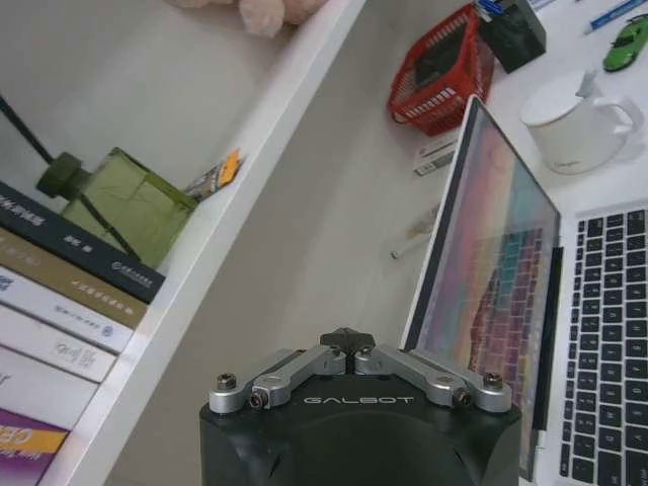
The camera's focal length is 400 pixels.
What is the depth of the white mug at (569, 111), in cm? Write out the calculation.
Actual size ≈ 12.0 cm
Edge pixels: (546, 85), (611, 159)
Apparent size = √((611 - 546)² + (159 - 85)²) = 98 px
Depth = focal length × actual size / apparent size = 400 × 12.0 / 98 = 49.0 cm
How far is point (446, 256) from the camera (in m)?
0.311
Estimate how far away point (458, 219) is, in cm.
33.0
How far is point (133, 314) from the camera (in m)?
0.286
